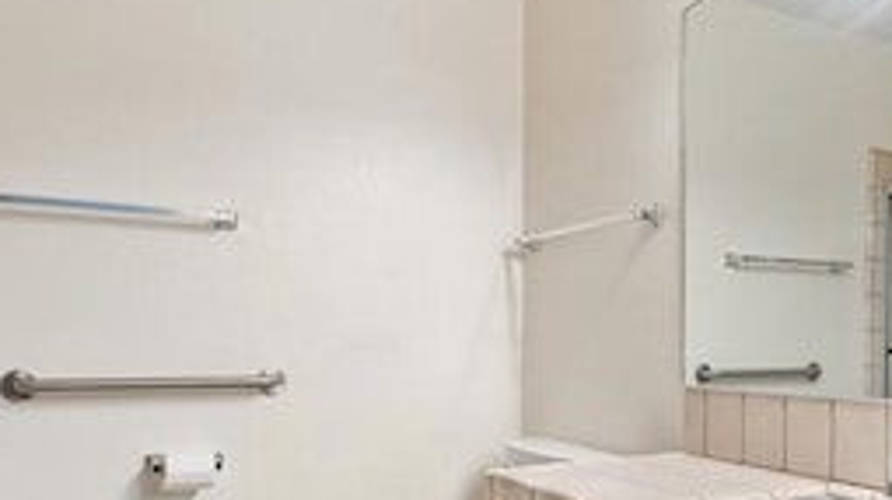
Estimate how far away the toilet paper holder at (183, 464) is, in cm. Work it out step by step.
Endpoints: (143, 465), (223, 462)
True span ≈ 19.4 cm
Span in pixels = √((223 - 143)² + (465 - 462)²) = 80 px
Focal length ≈ 820 px
Distance from the camera = focal length × true span / span in pixels = 820 × 19.4 / 80 = 198.8 cm
